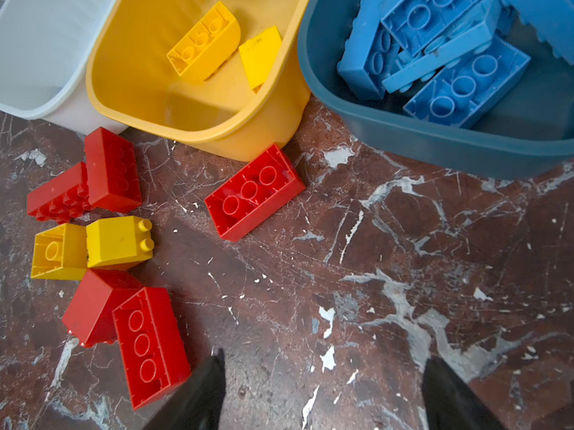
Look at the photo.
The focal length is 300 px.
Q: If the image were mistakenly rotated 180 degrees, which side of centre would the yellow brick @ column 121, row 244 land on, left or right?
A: right
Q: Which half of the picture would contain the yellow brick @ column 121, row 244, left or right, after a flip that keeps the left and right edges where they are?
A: left
